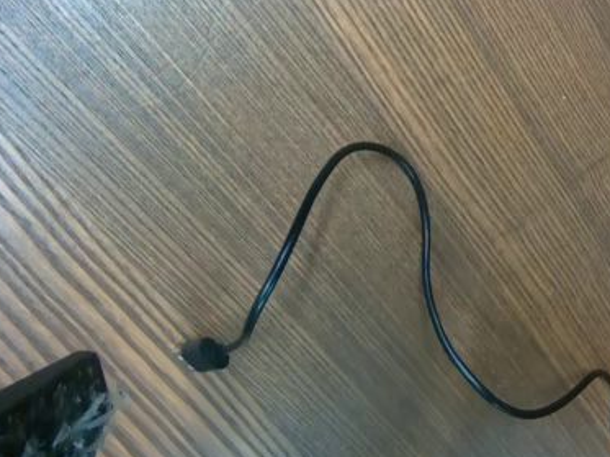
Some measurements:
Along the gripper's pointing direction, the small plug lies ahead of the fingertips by 0.101 meters.
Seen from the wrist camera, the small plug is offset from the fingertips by 0.068 meters left.
